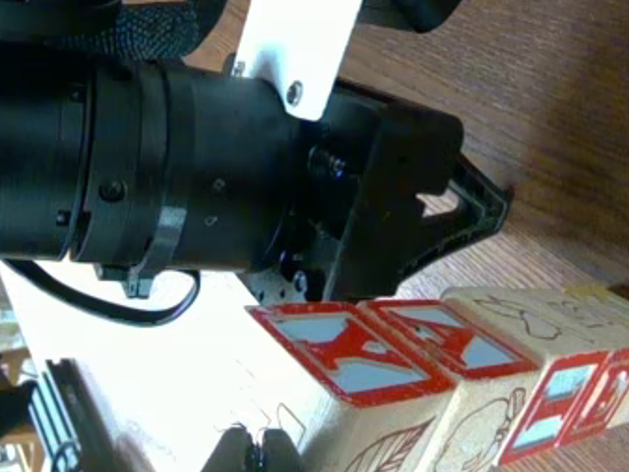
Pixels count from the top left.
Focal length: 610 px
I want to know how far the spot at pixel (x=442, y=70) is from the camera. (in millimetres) 261 millimetres.
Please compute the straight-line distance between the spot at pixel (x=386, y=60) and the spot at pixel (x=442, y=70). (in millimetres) 32 millimetres.
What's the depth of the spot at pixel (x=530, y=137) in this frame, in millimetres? 233 millimetres.
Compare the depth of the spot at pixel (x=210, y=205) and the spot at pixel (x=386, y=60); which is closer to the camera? The spot at pixel (x=210, y=205).
